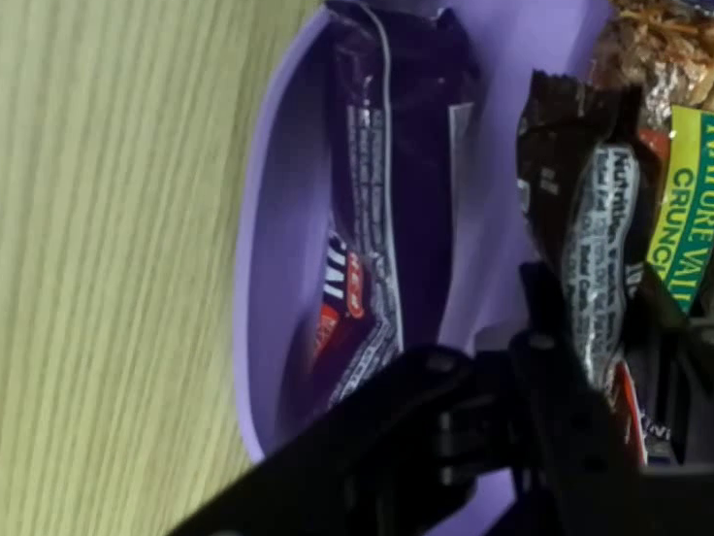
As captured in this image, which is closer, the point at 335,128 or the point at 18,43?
the point at 335,128

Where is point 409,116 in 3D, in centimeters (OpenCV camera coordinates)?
(1.2, -3.5, 16.1)

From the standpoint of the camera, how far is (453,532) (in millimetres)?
235

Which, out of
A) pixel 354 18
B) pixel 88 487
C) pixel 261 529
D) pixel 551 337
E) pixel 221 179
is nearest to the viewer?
pixel 261 529

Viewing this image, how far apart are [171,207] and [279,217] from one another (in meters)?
0.039

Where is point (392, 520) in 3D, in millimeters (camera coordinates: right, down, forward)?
(6, 38, 107)

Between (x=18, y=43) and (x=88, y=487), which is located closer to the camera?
(x=18, y=43)

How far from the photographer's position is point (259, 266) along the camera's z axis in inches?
7.31

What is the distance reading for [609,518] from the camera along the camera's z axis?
77mm

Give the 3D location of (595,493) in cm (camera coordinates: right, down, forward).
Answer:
(2.8, 2.7, 8.2)

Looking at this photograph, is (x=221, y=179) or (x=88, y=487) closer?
(x=221, y=179)

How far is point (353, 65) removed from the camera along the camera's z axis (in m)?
0.157

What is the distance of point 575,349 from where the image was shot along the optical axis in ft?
0.438

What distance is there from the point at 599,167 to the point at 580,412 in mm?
49

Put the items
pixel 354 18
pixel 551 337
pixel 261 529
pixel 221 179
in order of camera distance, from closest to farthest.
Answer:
pixel 261 529
pixel 551 337
pixel 354 18
pixel 221 179

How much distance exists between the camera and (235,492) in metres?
0.097

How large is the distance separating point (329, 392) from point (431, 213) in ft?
0.196

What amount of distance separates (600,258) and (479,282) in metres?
0.087

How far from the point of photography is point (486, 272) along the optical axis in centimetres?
21.6

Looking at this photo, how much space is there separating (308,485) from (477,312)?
0.134m

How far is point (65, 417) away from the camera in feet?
0.790

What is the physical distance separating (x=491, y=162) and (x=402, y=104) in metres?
0.051

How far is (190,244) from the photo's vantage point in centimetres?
21.4
